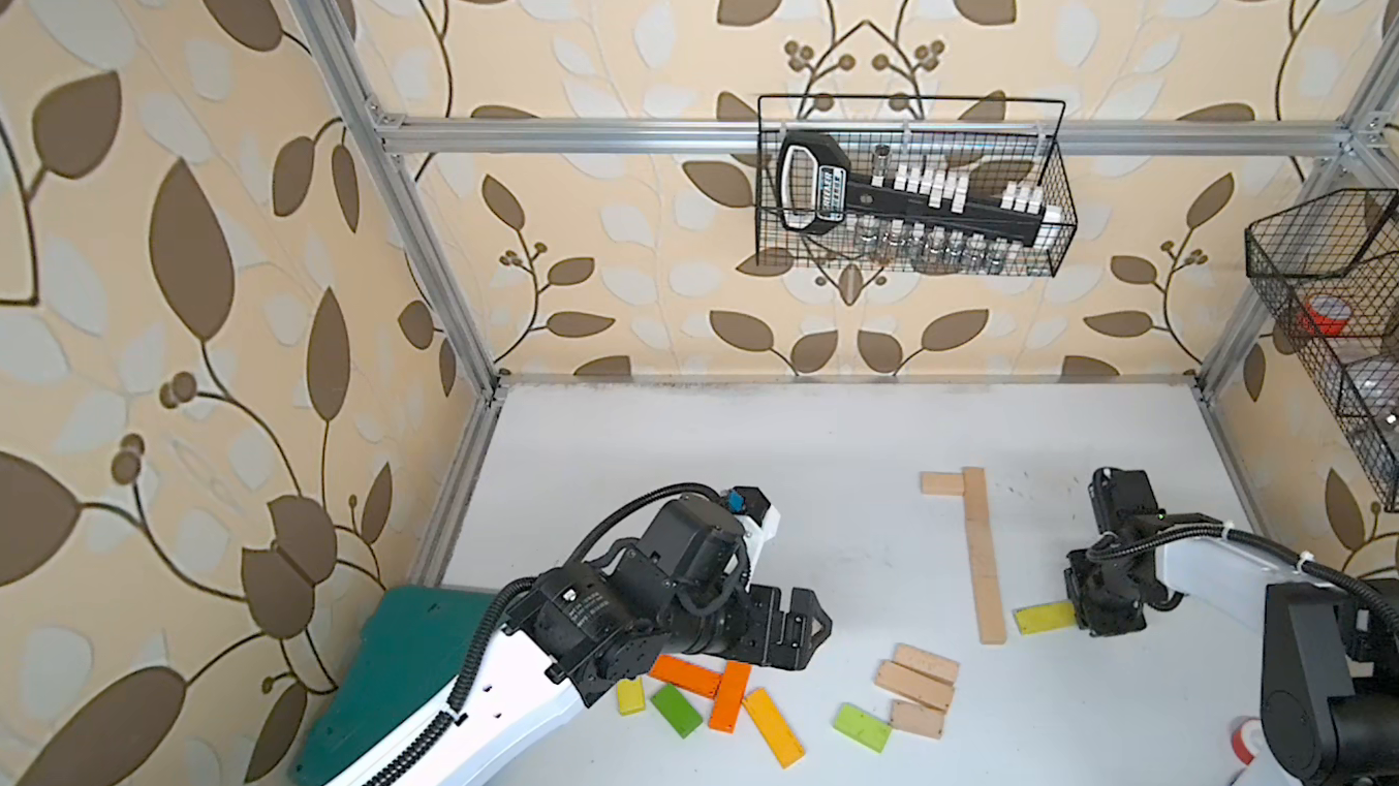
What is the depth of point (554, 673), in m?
0.466
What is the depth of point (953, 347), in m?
1.213
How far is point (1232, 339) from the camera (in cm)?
117.5
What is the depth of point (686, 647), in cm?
58.3
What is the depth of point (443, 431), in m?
1.092
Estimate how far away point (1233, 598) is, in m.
0.598
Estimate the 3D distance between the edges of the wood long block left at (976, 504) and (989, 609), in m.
0.154
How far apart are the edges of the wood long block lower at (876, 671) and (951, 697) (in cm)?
9.2
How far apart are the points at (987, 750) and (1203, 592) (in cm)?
33.9
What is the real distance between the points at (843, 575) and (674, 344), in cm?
47.0
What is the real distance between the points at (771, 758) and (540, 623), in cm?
45.3
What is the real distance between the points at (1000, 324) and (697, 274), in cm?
47.2
